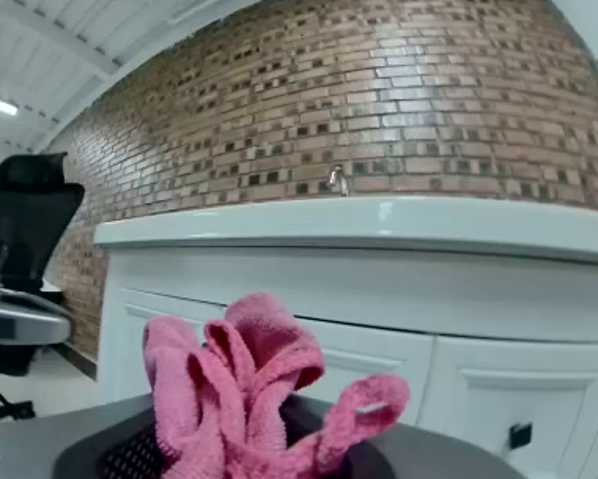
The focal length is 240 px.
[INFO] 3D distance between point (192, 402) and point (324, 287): 256 mm
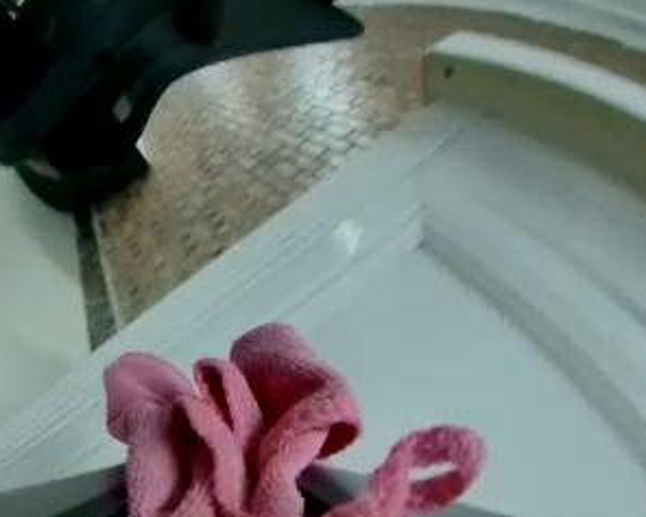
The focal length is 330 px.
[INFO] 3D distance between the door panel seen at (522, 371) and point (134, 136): 535 mm
